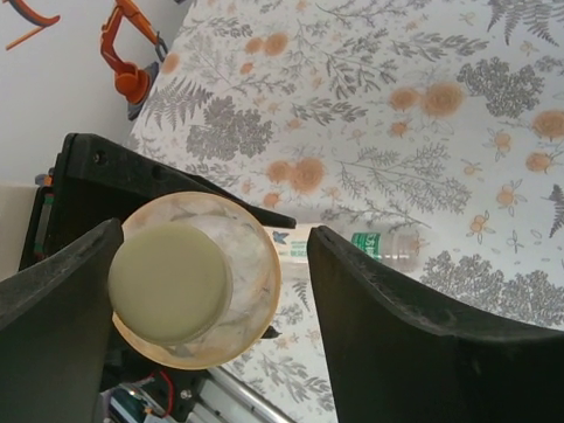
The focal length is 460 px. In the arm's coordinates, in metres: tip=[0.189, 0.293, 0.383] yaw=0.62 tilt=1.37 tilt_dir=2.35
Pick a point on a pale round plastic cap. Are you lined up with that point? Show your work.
Pale round plastic cap: at (172, 286)
Spot straight below the gripper: (216, 233)
Offset right in the picture: about 0.010 m (as if seen from straight overhead; perspective puts the point's pixel left of the landing spot)
Offset up in the picture: about -0.024 m
Picture right, in the arm's axes = (cos(yaw), sin(yaw)) = (cos(0.62), sin(0.62)) = (0.814, 0.581)
Picture up, in the arm's axes = (-sin(yaw), cos(yaw)) = (-0.581, 0.814)
Move = offset right * picture right + offset up * picture up = 0.010 * (0.814, 0.581) + (-0.024) * (-0.581, 0.814) = (0.022, -0.014) m
Target = tip + move = (0.189, 0.293) + (0.022, -0.014) = (0.211, 0.279) m
Length of the move = sqrt(0.022^2 + (-0.014)^2) = 0.026 m
Lined up (within 0.02 m)? 0.026 >= 0.02, so no
